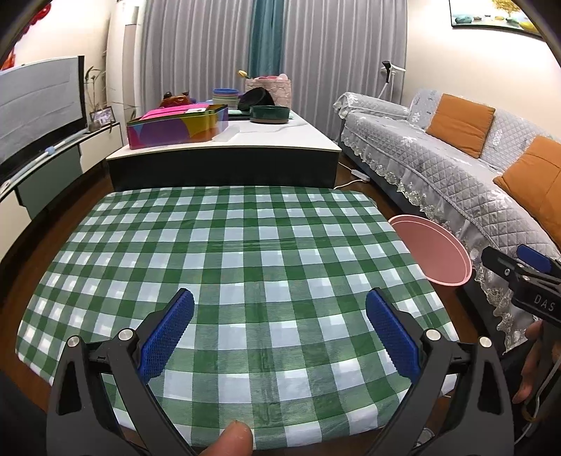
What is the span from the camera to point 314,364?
0.19 metres

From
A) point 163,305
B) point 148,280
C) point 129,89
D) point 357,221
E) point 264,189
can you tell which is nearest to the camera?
point 163,305

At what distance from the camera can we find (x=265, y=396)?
158 millimetres

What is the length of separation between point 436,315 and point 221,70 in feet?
7.78

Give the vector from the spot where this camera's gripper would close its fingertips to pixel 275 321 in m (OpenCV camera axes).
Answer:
(-0.006, 0.071, 0.099)

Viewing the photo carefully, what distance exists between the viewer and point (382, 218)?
0.41 metres

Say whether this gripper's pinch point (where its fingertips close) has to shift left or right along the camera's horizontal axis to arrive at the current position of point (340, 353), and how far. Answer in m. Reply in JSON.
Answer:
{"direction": "right", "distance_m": 0.064}

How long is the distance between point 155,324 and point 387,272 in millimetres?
314

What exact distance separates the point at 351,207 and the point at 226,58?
211.5cm

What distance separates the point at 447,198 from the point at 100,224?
3.504ft

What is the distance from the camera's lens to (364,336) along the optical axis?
21.5cm

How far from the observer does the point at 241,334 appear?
8.38 inches

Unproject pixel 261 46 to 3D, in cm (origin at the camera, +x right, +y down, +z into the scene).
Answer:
(-18.5, -174.1, 151.0)

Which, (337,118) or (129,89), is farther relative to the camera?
(337,118)

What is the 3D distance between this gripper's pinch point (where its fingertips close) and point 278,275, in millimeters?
159

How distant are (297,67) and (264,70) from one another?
34.9 cm

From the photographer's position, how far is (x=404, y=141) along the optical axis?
2.911 feet

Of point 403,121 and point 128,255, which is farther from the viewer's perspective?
point 403,121

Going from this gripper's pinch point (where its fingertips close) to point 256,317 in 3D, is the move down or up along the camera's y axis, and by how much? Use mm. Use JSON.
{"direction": "down", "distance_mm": 67}

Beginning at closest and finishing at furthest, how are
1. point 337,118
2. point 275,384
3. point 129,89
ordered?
point 275,384
point 129,89
point 337,118

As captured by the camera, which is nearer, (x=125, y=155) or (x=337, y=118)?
(x=125, y=155)

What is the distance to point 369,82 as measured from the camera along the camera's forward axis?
6.019 ft

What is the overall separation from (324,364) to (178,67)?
2.50 metres

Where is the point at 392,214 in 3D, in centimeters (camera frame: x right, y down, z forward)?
(59.4, -7.4, 103.9)

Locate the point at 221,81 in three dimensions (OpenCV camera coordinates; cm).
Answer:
(-59.2, -147.6, 174.2)

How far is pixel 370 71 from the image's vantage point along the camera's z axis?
1754 millimetres

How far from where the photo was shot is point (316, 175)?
48.8 centimetres
